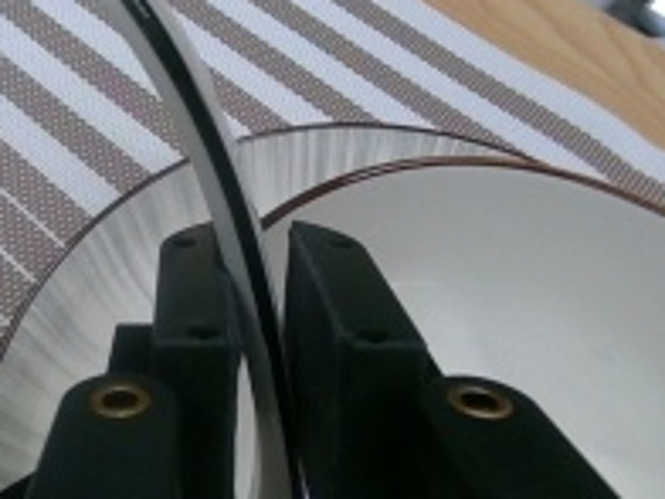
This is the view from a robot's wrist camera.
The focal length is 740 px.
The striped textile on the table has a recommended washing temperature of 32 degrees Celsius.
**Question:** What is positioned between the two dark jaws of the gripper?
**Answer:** A thin, curved object with pale and dark edges is between the two jaws.

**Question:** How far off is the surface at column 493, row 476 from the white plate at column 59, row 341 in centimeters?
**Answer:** 10.8

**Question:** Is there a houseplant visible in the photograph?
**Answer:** No, there is no houseplant visible in the photograph.

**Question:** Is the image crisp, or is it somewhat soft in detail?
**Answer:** The image is somewhat soft, with limited fine detail.

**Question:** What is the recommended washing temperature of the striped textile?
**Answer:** The recommended washing temperature of the striped textile is 32 degrees Celsius.

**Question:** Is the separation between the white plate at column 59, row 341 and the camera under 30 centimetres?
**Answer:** yes

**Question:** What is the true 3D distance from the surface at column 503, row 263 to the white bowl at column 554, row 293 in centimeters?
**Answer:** 1.2

